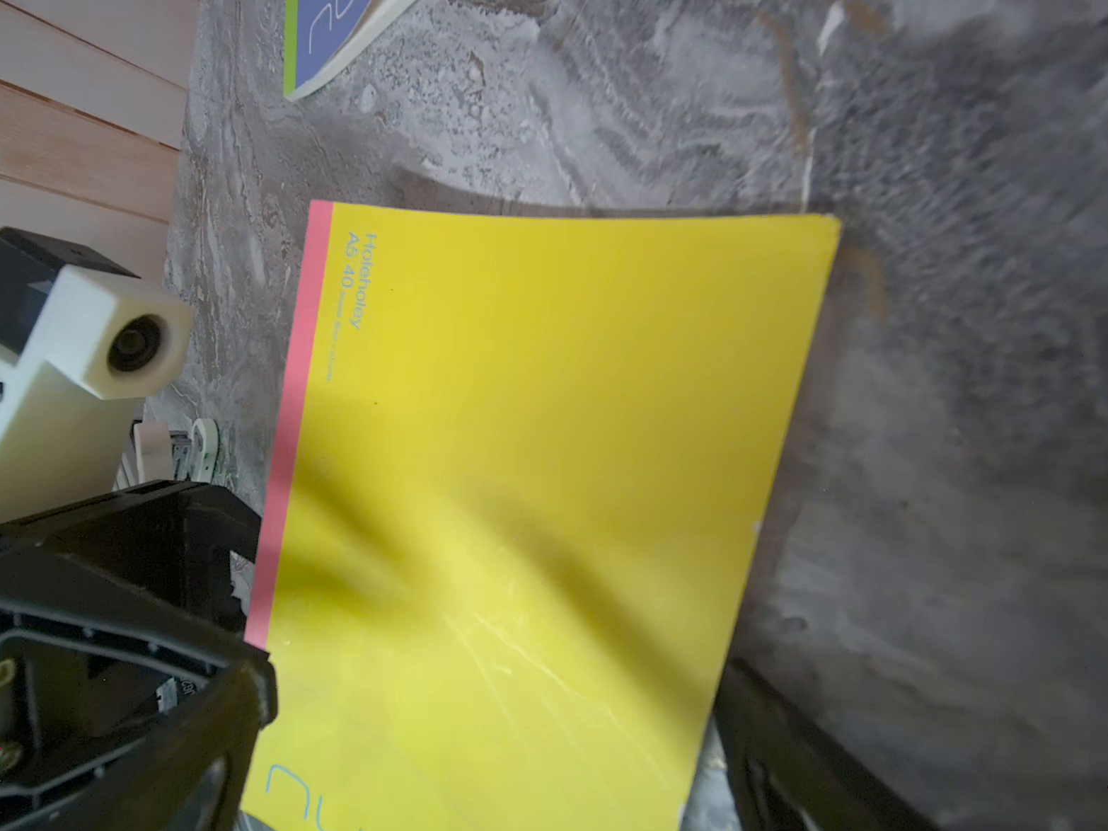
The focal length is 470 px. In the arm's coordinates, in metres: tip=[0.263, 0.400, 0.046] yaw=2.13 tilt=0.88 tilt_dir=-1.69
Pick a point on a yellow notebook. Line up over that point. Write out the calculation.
Yellow notebook: pixel (540, 381)
Going straight down, the gripper lands at: (566, 649)
Error right in the image ≈ -0.007 m
Error up in the image ≈ 0.060 m
Image right, in the arm's axes = (cos(yaw), sin(yaw)) = (cos(2.13), sin(2.13)) = (-0.531, 0.848)
Image up, in the arm's axes = (-sin(yaw), cos(yaw)) = (-0.848, -0.531)
Move = error right × image right + error up × image up = -0.007 × (-0.531, 0.848) + 0.060 × (-0.848, -0.531) = (-0.047, -0.038) m
Goal = tip + move = (0.263, 0.400) + (-0.047, -0.038) = (0.216, 0.362) m
Distance to move = √((-0.047)² + (-0.038)²) = 0.060 m
Lined up already (within 0.02 m)? 0.060 ≥ 0.02, so no
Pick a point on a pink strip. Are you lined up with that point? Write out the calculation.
Pink strip: pixel (308, 313)
Going straight down, the gripper lands at: (566, 649)
Error right in the image ≈ -0.091 m
Error up in the image ≈ 0.086 m
Image right, in the arm's axes = (cos(yaw), sin(yaw)) = (cos(2.13), sin(2.13)) = (-0.531, 0.848)
Image up, in the arm's axes = (-sin(yaw), cos(yaw)) = (-0.848, -0.531)
Move = error right × image right + error up × image up = -0.091 × (-0.531, 0.848) + 0.086 × (-0.848, -0.531) = (-0.025, -0.123) m
Goal = tip + move = (0.263, 0.400) + (-0.025, -0.123) = (0.238, 0.277) m
Distance to move = √((-0.025)² + (-0.123)²) = 0.126 m
Lined up (within 0.02 m)? 0.126 ≥ 0.02, so no
